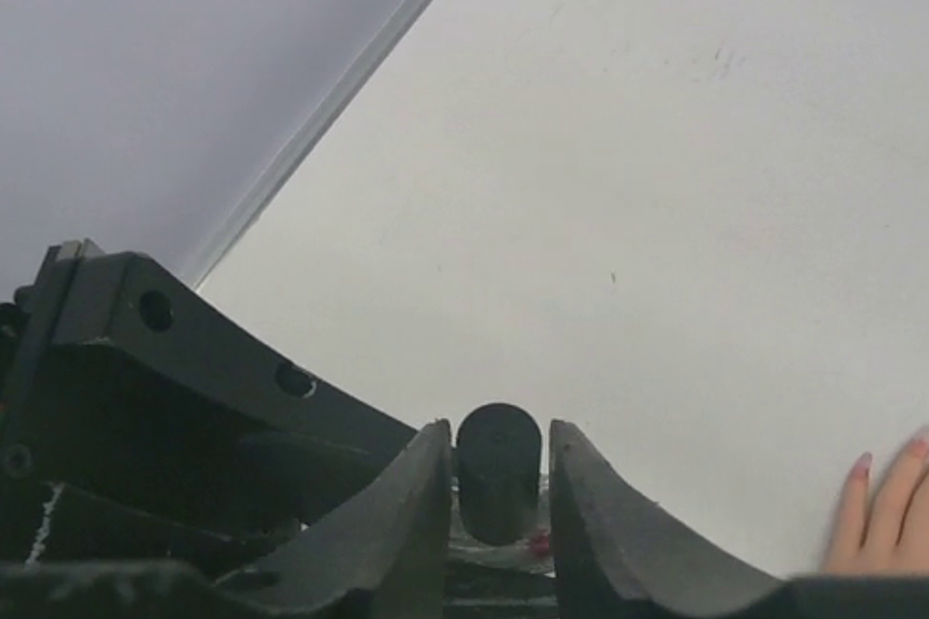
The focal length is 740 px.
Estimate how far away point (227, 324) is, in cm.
14.9
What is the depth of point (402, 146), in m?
0.608
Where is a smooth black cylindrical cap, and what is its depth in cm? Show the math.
Position in the image: (496, 438)
Edges: (458, 474), (538, 474)
Size in the image = 538 - 458 = 80 px
Actual size: about 1.4 cm
Distance from the camera = focal length * actual size / size in the image = 740 * 1.4 / 80 = 12.9 cm
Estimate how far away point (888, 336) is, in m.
0.456
